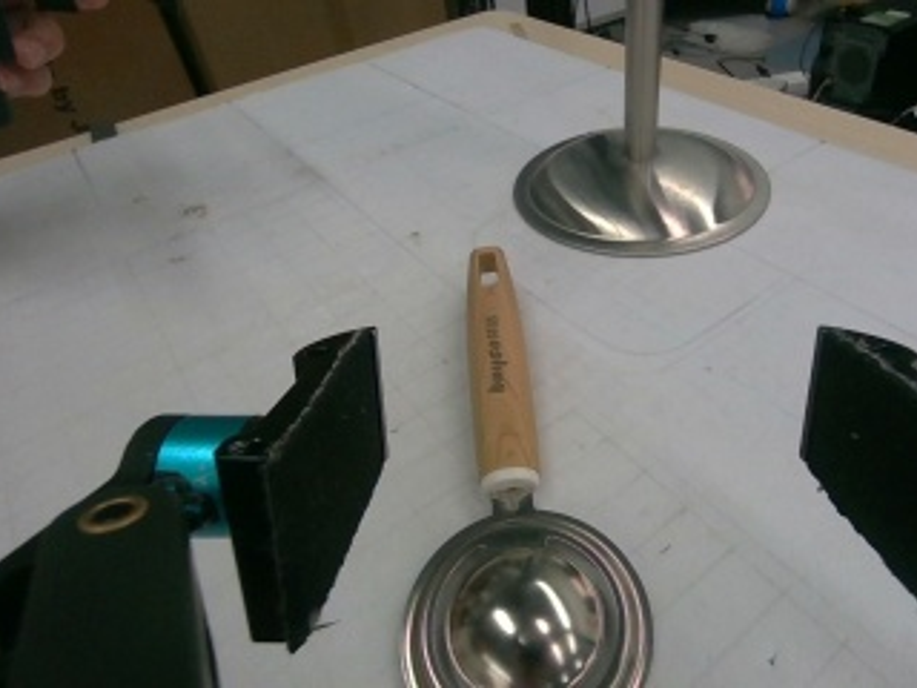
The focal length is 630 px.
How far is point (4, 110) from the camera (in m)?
0.303
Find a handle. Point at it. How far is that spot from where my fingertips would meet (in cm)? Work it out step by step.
Where the fingertips would meet: pixel (578, 379), depth ≈ 11.2 cm
Handle: pixel (502, 402), depth ≈ 22.0 cm
Forward = object depth − fingertip depth = 22.0 − 11.2 = 10.8 cm
Right of the fingertips ≈ -1.8 cm
Down from the fingertips ≈ 1.4 cm
Straight-line distance = √(forward² + right² + down²) = √(10.8² + (-1.8)² + 1.4²) = 11.0 cm
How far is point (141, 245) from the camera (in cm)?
36.7
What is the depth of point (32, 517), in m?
0.227
